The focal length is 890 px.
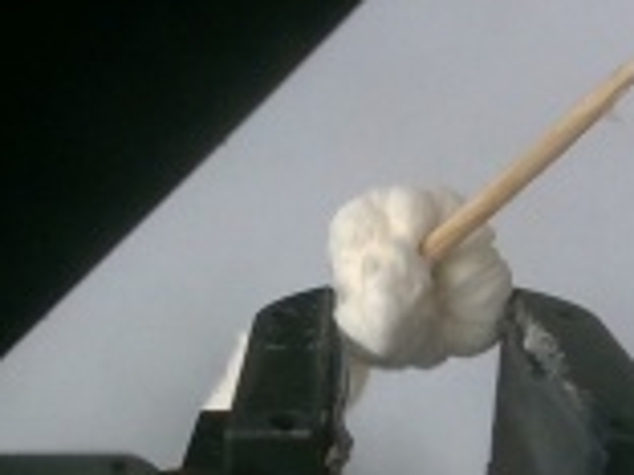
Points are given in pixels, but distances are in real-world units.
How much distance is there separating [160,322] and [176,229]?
6.2 cm

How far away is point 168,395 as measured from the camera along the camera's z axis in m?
0.34

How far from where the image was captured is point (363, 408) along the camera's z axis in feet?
0.89

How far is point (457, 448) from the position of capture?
0.24 metres

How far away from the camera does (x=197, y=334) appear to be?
0.36 metres

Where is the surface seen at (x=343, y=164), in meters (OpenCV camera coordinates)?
(0.011, -0.030, 0.377)

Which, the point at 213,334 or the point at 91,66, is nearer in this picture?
the point at 213,334

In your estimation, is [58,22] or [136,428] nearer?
[136,428]

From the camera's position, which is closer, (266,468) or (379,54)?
(266,468)

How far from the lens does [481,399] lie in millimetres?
248

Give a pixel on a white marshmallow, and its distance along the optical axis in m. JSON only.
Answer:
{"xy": [412, 302], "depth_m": 0.095}

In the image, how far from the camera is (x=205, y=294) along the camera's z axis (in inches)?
14.67

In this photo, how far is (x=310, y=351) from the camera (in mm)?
89

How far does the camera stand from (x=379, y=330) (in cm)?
9.4

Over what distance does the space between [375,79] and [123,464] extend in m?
0.28

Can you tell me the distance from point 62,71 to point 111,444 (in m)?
0.36

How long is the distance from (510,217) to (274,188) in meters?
0.13

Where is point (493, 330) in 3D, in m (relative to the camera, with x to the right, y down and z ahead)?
(0.021, 0.011, 0.103)
